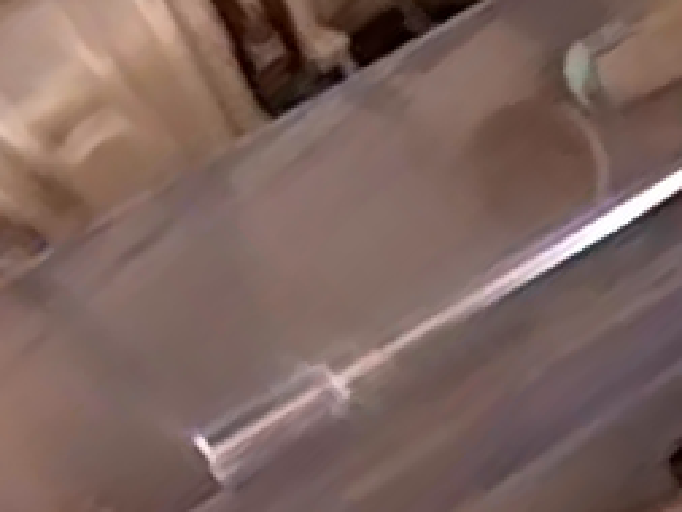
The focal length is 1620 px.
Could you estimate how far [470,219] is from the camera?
53.5cm

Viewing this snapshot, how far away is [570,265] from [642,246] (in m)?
0.026

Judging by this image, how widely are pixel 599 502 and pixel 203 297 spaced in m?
0.145

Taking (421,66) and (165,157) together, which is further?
(165,157)

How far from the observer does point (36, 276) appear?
1.739 ft

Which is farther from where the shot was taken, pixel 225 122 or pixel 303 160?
pixel 225 122

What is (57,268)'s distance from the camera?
0.532m

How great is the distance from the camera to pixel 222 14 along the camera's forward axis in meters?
0.734

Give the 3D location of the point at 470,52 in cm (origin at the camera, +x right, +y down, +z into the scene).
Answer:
(4.3, -6.8, 53.7)

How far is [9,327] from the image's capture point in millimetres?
527

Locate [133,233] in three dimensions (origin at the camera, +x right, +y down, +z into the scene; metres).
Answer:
(-0.067, -0.008, 0.534)

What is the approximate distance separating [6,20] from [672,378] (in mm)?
352

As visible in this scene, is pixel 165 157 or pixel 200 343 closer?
pixel 200 343

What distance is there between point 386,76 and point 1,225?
23.6 cm

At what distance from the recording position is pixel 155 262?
53.3 cm

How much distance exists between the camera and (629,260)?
52.3 centimetres

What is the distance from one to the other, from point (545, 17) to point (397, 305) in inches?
4.27

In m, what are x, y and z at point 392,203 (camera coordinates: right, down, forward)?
(0.017, -0.017, 0.535)

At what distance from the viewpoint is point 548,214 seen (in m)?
0.534

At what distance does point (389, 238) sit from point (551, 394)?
0.074 metres

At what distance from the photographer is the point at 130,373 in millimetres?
531
